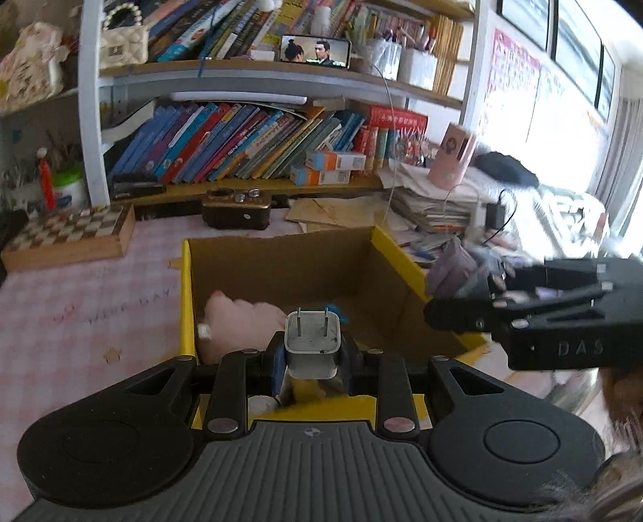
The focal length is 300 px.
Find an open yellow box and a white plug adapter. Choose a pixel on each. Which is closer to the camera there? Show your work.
Open yellow box: pixel (402, 257), depth ≈ 32.9 cm
White plug adapter: pixel (313, 345), depth ≈ 12.3 cm
Depths: 12.3 < 32.9
Closer: white plug adapter
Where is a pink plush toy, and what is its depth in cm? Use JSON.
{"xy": [241, 320], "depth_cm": 28.0}
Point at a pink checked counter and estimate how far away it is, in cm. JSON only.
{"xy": [80, 304], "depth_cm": 34.6}
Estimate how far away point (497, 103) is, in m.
1.067
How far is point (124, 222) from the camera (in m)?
0.469
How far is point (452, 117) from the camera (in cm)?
86.4
